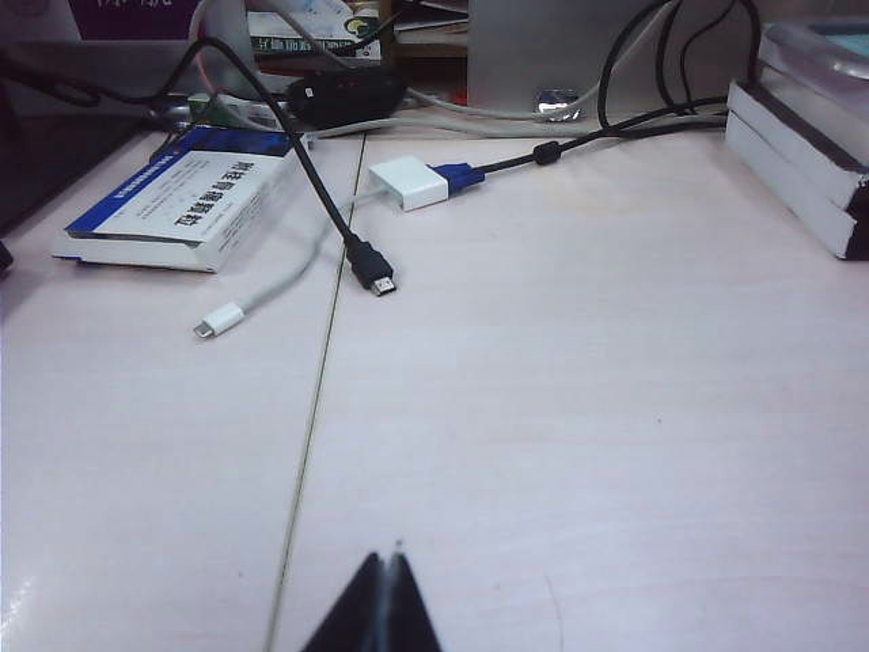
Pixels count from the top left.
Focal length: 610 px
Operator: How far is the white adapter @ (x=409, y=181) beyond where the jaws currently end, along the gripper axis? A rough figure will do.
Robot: Around 39 centimetres to go.
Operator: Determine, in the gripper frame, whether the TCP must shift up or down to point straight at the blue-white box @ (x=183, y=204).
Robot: Move down.
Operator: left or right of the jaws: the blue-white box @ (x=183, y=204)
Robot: Left!
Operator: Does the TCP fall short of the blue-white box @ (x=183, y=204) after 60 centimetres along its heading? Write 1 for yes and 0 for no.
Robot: 0
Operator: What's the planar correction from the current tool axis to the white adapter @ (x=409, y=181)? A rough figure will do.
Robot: Go 2 centimetres to the left and 5 centimetres down.
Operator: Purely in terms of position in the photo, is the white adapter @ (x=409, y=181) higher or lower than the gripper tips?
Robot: The white adapter @ (x=409, y=181) is higher in the photo.
